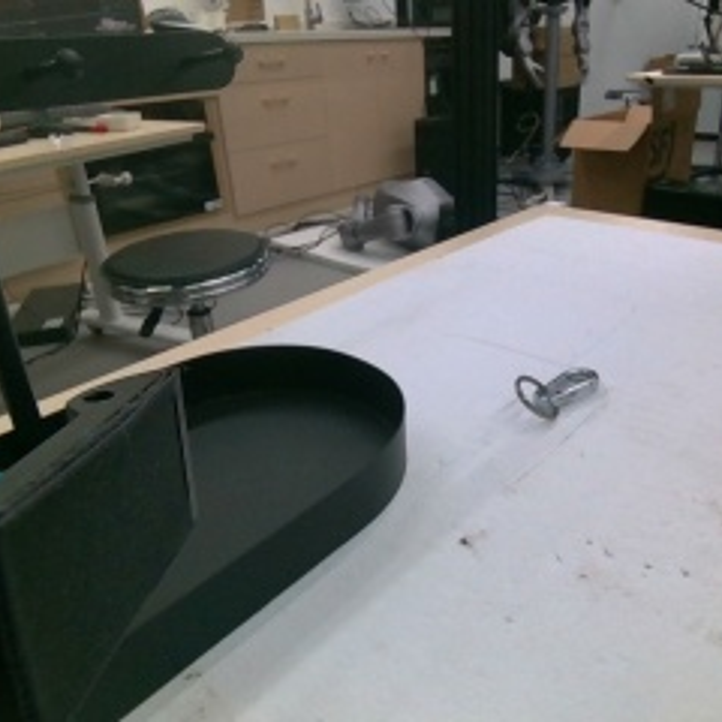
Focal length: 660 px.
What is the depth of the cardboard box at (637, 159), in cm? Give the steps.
Physical size ≈ 42.5 cm
Opposite edges: (573, 170), (688, 151)
Apparent size = √((688 - 573)² + (170 - 151)²) = 117 px
Distance from the camera = focal length · physical size / apparent size = 660 · 42.5 / 117 = 239.7 cm
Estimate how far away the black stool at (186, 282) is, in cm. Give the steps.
Physical size ≈ 25.0 cm
Opposite edges: (109, 282), (251, 282)
Apparent size = 251 - 109 = 142 px
Distance from the camera = focal length · physical size / apparent size = 660 · 25.0 / 142 = 116.2 cm
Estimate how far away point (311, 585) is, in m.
0.256
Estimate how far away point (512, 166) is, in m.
3.618
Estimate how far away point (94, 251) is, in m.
1.835
